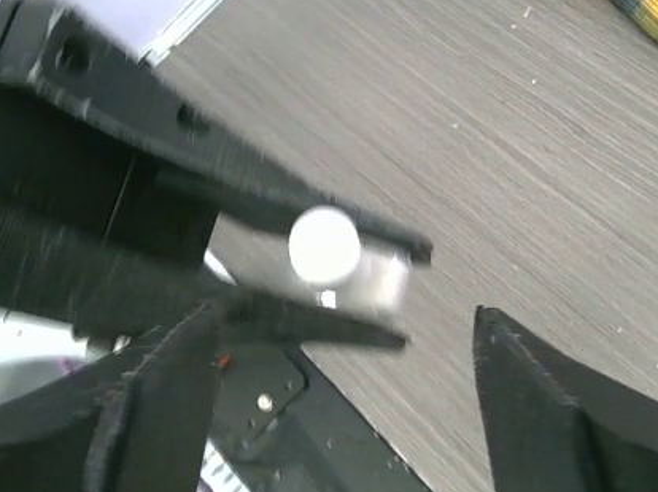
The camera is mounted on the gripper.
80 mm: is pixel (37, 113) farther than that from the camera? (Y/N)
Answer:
Y
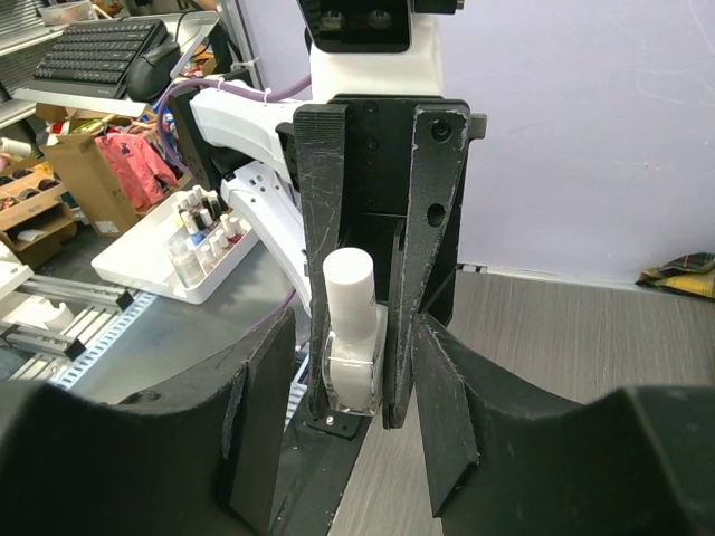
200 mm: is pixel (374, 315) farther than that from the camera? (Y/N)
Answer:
N
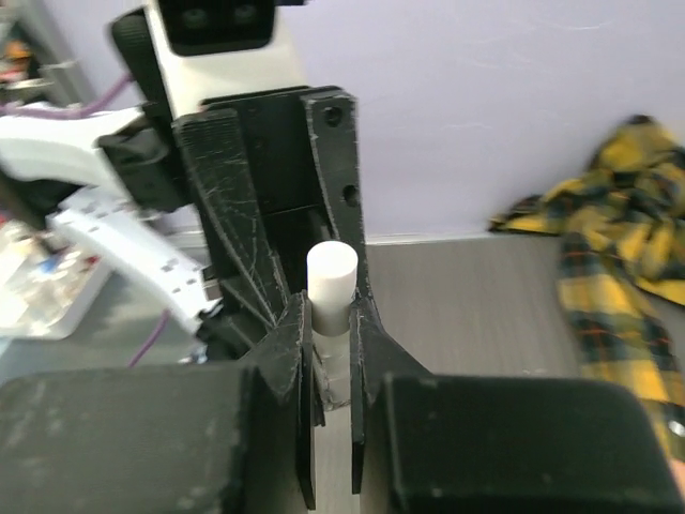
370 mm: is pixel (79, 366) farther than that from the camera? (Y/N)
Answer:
Y
